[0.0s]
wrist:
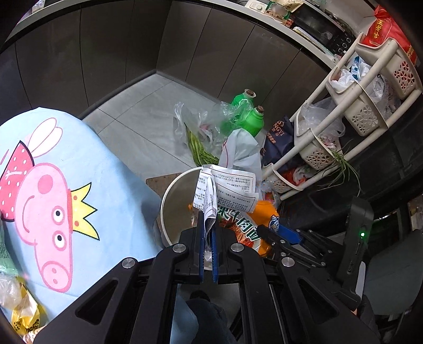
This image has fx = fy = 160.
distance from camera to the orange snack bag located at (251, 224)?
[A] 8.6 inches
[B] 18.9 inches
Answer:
A
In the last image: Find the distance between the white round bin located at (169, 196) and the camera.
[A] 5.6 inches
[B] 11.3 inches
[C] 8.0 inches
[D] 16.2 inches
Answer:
B
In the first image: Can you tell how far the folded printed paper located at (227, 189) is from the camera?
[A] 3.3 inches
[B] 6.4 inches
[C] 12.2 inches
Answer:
B
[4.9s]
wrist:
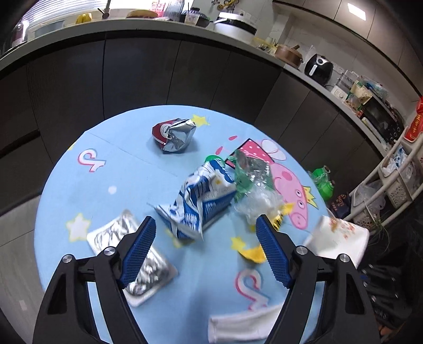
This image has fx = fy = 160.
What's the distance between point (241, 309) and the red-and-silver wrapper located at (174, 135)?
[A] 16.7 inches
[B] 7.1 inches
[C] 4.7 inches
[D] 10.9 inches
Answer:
D
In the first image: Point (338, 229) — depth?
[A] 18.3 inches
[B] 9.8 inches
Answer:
A
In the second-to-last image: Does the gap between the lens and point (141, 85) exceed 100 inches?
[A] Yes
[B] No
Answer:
B
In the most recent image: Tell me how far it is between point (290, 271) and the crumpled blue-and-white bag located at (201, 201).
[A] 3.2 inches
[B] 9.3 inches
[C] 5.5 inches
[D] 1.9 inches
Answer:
C
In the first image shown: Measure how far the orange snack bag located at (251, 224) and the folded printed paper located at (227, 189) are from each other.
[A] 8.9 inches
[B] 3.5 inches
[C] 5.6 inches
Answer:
B
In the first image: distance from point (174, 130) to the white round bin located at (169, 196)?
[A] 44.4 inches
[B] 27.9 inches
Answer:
B
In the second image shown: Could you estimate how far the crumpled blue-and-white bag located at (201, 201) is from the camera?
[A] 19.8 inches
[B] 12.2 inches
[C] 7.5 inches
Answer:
C
